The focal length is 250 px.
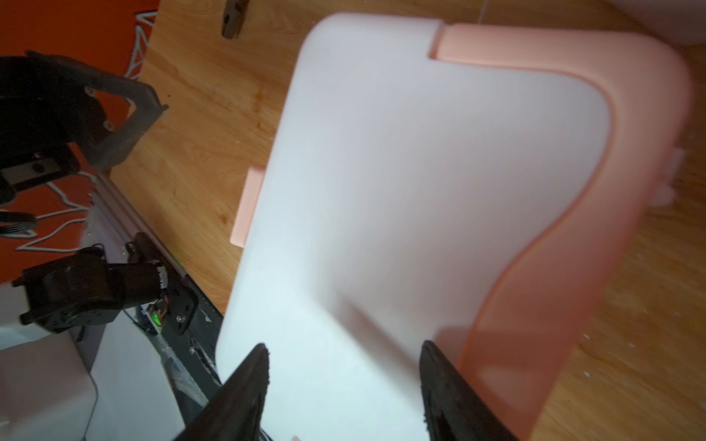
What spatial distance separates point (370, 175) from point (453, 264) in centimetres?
4.8

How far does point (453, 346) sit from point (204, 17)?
1.781 ft

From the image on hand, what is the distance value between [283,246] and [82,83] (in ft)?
0.583

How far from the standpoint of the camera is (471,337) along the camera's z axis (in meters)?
0.091

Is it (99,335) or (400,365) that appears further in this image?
(99,335)

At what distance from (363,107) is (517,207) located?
73mm

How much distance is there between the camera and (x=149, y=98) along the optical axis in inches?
6.40

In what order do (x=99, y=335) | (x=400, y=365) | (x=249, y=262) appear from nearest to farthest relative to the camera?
(x=400, y=365), (x=249, y=262), (x=99, y=335)

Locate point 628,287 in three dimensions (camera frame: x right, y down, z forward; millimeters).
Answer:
(212, 50, 185)

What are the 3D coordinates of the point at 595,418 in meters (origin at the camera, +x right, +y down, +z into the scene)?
(0.194, 0.147, 0.192)

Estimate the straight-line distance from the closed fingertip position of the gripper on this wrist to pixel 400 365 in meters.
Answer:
0.025

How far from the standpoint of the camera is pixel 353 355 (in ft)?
0.368

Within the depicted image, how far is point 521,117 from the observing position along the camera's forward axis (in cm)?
8.6

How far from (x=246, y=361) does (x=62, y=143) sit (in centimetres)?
19.2

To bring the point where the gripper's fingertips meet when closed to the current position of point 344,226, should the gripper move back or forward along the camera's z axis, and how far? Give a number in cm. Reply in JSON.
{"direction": "forward", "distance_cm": 2.0}

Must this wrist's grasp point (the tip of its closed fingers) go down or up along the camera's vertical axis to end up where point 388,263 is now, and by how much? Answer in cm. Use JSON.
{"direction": "up", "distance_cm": 3.2}

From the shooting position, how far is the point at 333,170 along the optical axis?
119 millimetres

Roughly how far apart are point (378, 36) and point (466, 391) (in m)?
0.129

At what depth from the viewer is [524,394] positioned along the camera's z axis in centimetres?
8.4

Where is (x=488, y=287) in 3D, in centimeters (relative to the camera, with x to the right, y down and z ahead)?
(5.2, 2.4, 8.9)

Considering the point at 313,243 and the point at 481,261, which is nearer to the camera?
the point at 481,261

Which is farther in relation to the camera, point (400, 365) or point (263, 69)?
point (263, 69)

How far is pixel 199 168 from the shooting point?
0.403 meters

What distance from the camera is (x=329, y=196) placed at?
119mm

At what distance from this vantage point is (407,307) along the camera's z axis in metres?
0.102

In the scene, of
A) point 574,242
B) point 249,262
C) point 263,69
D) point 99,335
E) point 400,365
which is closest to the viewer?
point 574,242

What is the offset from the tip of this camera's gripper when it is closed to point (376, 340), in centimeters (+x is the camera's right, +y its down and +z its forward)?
(1.3, 0.0, 1.3)
